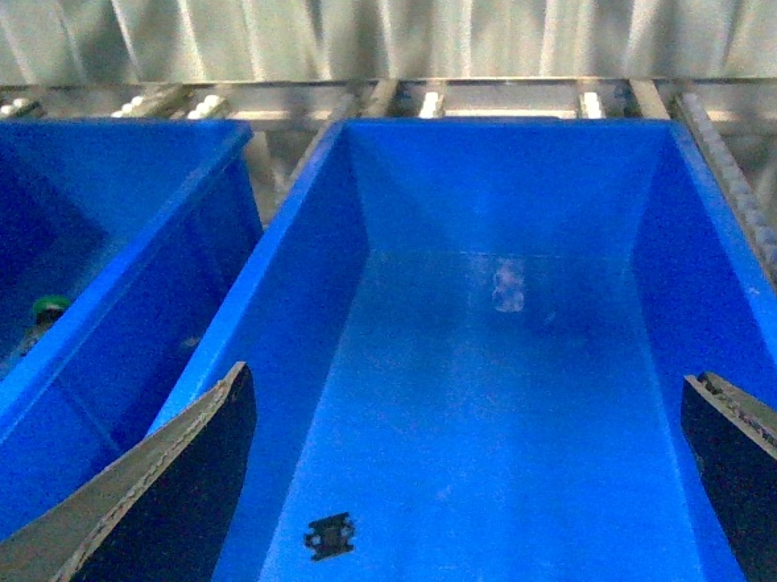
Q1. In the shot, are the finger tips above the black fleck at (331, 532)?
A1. Yes.

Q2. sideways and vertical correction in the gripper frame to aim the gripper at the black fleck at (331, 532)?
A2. Move 7.7 cm to the left and 29.8 cm down.

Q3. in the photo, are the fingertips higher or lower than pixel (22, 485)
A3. In the photo, the fingertips appear higher than pixel (22, 485).

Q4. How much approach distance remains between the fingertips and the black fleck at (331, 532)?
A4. That'd be 16.7 cm.

